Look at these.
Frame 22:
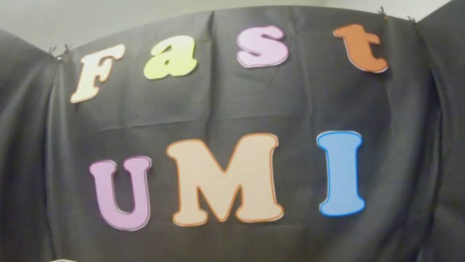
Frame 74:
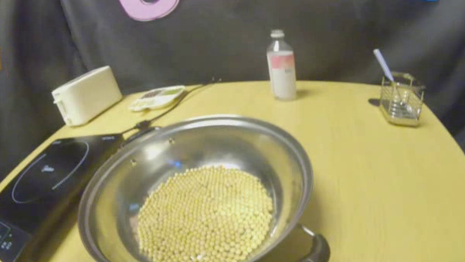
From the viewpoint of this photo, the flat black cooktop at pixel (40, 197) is 30.7 centimeters away.
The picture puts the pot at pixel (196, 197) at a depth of 31.1 centimeters.
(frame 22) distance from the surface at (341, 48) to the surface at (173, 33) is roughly 68.0 centimeters
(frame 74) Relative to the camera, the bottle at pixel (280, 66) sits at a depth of 55.0 centimeters.
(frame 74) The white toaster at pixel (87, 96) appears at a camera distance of 68.1 centimeters.
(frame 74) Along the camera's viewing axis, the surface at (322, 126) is 46.8 centimeters out.
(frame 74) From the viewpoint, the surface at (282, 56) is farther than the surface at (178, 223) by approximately 26.5 centimeters.
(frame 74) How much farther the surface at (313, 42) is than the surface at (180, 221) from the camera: 37.5 centimeters.
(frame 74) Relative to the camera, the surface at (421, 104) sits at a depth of 41.1 centimeters.
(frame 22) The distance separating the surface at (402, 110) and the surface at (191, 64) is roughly 79.3 centimeters.
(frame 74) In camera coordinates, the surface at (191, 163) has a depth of 37.0 centimeters.
